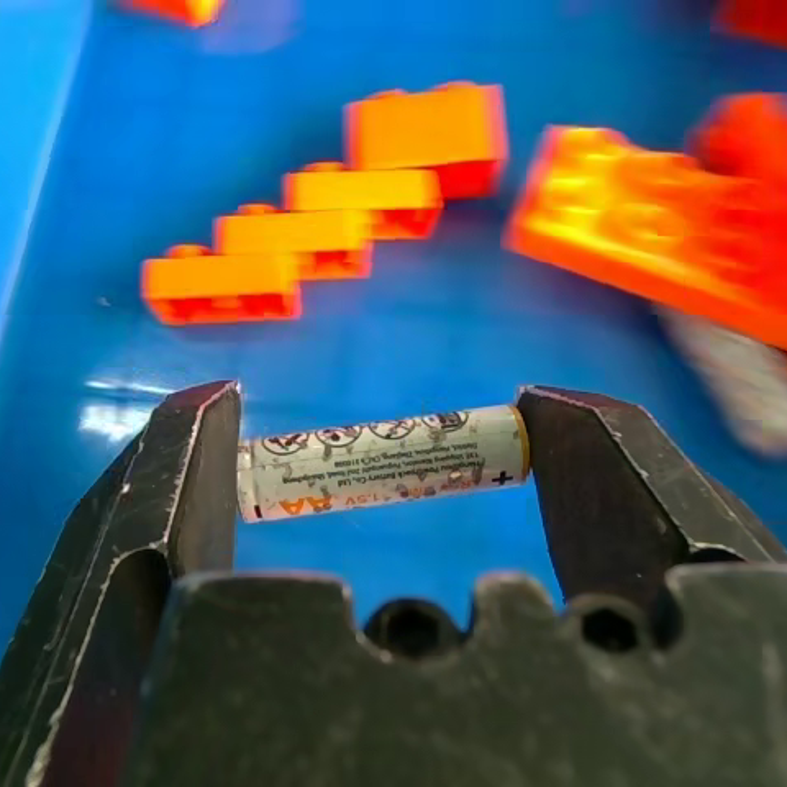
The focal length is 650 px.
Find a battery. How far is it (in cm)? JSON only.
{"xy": [384, 461], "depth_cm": 10.6}
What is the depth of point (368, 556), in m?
0.129
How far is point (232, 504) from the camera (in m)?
0.099
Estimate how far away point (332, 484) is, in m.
0.107
